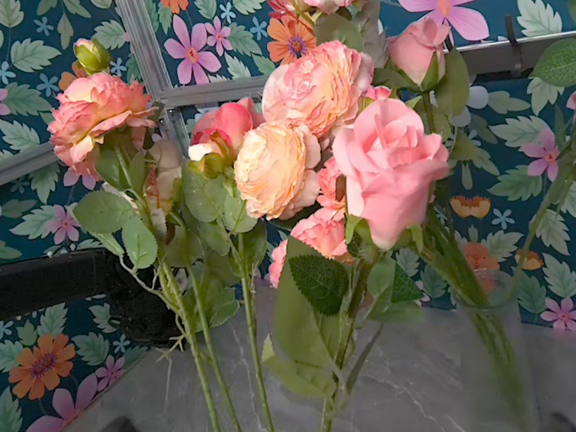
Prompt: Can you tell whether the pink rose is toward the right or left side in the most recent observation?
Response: right

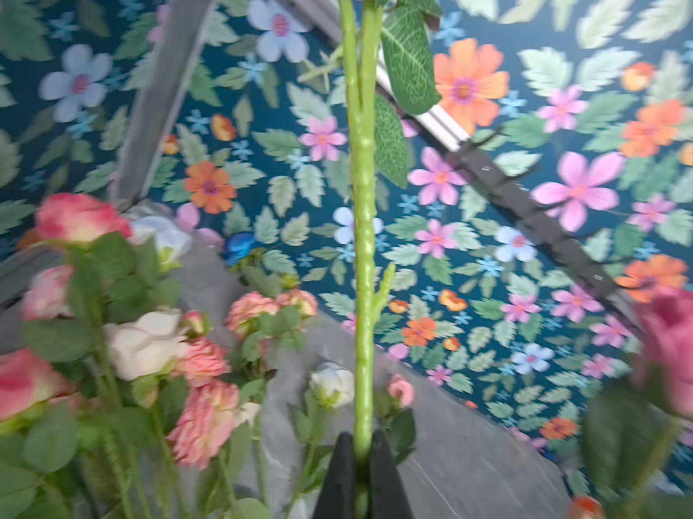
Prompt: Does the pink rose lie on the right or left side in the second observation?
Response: left

